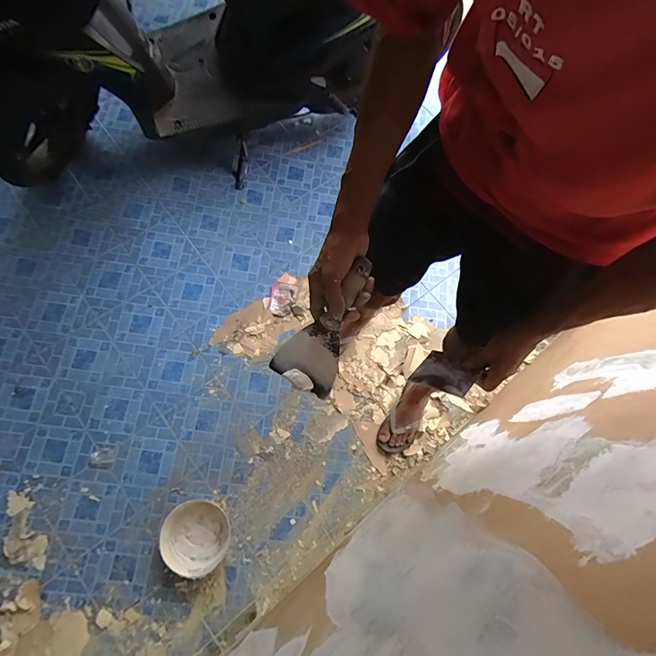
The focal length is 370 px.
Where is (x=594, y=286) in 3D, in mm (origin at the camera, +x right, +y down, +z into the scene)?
(322, -51, 441)

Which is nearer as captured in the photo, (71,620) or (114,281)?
(71,620)

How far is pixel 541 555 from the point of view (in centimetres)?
50.5

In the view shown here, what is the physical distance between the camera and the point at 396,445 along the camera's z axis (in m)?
1.18

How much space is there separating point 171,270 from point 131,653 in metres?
1.15

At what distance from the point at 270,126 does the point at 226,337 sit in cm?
88.9

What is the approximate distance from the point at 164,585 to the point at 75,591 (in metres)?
0.24

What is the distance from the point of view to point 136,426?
116.5 cm

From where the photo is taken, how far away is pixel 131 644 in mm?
1004

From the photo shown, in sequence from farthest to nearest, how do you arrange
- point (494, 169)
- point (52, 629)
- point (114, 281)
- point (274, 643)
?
point (114, 281)
point (52, 629)
point (274, 643)
point (494, 169)

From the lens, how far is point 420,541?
778mm

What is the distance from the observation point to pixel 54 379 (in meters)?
1.20

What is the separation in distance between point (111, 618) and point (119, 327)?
0.85 metres

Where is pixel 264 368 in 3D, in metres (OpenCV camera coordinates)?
(-0.218, 0.139, 1.246)

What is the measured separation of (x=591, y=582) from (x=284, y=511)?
87.3cm

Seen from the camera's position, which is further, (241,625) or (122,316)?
(122,316)

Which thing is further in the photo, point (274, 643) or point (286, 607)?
point (286, 607)

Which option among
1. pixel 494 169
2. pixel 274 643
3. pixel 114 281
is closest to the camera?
pixel 494 169

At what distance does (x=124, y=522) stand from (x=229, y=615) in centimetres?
40.7

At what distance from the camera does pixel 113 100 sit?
1.52 meters

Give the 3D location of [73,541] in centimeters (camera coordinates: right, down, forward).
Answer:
(-74.4, 62.5, 106.7)

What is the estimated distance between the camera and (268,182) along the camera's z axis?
1470 millimetres

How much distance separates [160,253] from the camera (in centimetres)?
134.5
